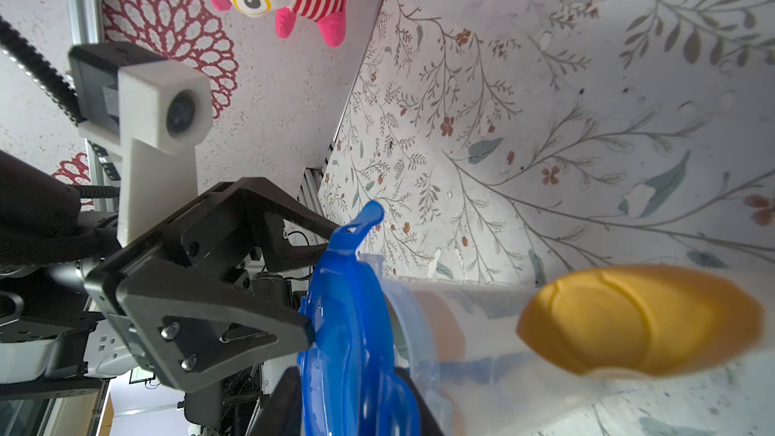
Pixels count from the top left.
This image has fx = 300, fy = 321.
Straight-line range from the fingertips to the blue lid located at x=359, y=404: 0.009 metres.
